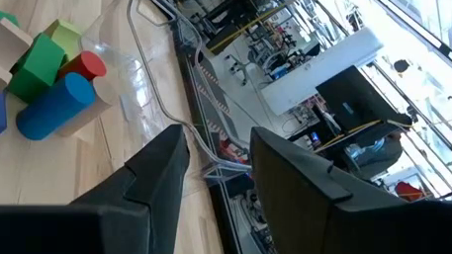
### Which of left or right would make the claim 'the red cylinder at x=86, y=63 isn't on the gripper's ___' the truth, judging by the camera view?
right

### Which way, left or right in the camera's view, would the red cylinder at x=86, y=63 move if kicked on the side turned away from the pale unpainted wooden block at x=4, y=43?
left

